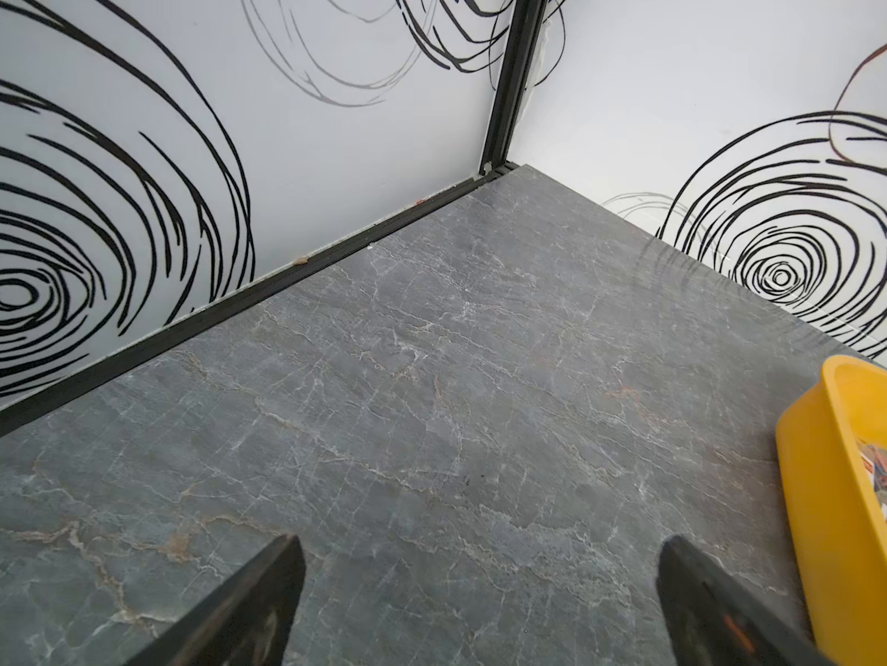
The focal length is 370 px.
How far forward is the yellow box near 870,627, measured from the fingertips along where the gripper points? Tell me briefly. 1.6 inches.
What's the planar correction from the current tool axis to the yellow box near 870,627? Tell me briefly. Go 7.6 inches to the right and 4.5 inches down.
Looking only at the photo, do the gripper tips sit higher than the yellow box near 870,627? Yes.
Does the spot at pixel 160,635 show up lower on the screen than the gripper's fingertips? Yes.
